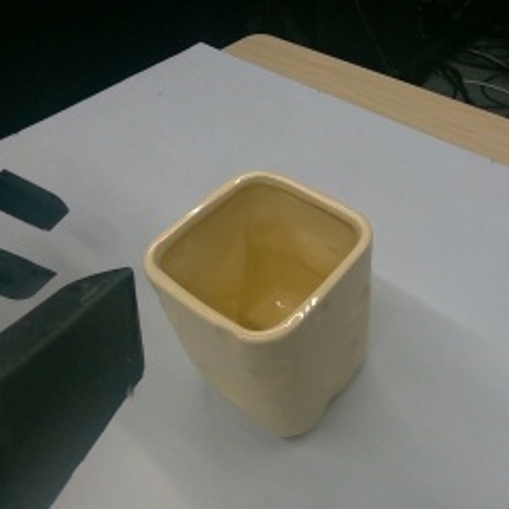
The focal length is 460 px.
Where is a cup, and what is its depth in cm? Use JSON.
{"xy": [259, 264], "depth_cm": 27.0}
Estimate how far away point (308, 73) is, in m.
0.561
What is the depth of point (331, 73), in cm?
55.7
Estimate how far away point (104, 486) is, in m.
0.241
